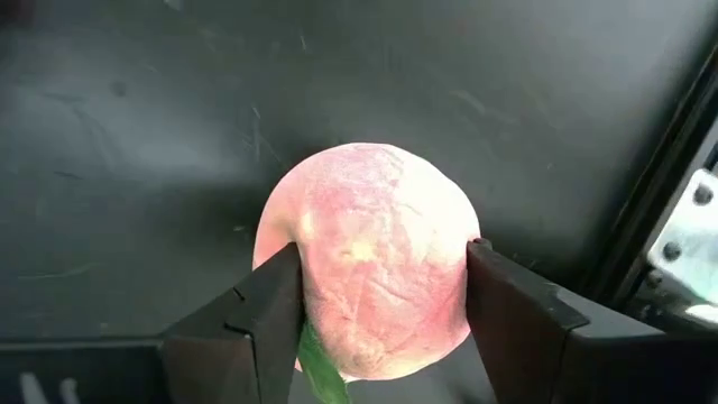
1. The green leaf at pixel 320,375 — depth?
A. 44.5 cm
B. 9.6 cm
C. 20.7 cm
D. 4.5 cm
B.
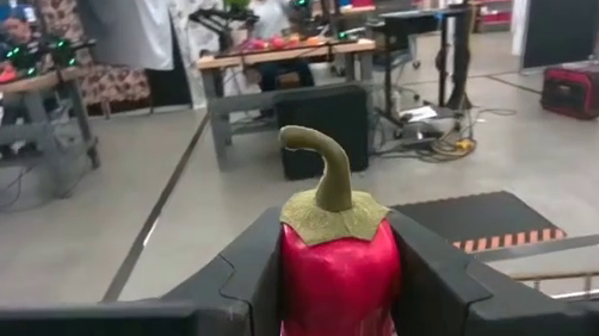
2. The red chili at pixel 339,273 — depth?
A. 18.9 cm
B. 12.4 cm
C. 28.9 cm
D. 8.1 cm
D.
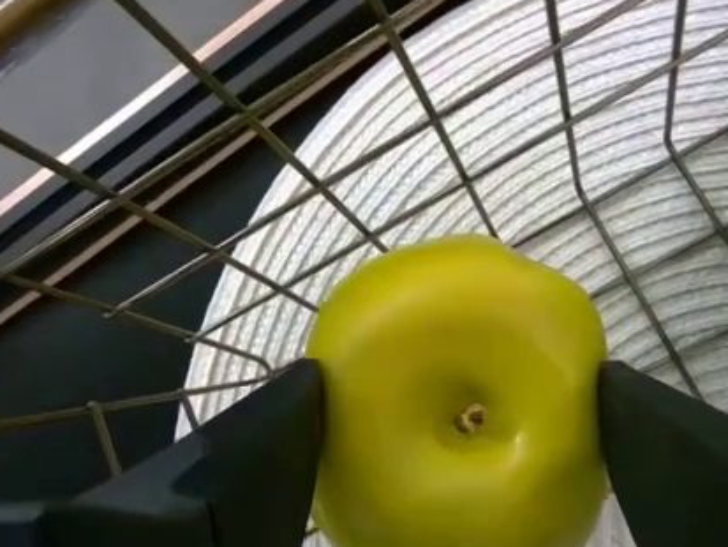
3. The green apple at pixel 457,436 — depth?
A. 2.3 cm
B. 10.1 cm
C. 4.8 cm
B.
